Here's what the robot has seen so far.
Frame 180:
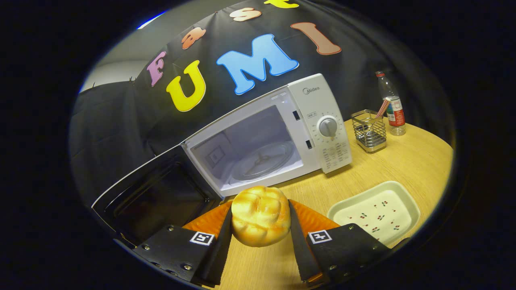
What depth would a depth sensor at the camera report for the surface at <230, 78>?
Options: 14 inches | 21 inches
21 inches
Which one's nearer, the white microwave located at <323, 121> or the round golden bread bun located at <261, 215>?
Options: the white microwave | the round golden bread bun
the round golden bread bun
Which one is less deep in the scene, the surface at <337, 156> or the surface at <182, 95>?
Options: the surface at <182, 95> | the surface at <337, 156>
the surface at <337, 156>
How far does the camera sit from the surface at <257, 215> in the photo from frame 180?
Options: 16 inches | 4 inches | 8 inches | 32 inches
4 inches
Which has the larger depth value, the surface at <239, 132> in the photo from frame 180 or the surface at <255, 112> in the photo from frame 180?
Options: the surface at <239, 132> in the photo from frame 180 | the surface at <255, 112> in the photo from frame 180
the surface at <239, 132> in the photo from frame 180
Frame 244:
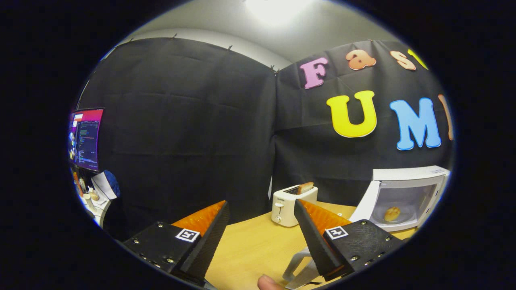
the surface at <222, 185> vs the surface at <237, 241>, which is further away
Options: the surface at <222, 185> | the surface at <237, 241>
the surface at <222, 185>
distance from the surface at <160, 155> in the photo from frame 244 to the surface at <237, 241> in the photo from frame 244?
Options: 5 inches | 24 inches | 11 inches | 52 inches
24 inches
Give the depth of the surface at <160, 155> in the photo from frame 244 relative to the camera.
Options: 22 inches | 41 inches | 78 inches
22 inches
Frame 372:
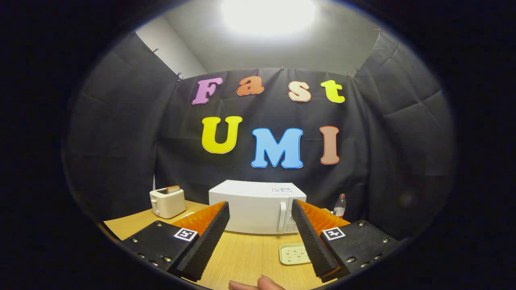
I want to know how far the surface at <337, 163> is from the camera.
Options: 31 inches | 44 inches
31 inches
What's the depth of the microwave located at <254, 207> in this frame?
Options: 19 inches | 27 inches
19 inches
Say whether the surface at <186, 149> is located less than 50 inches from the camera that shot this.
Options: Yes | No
Yes
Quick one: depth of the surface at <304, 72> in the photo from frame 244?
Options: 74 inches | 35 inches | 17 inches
35 inches
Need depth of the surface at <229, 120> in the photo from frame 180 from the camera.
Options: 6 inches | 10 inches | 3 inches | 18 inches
10 inches
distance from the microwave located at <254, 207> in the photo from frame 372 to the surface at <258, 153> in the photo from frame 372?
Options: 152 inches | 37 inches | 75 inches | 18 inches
18 inches
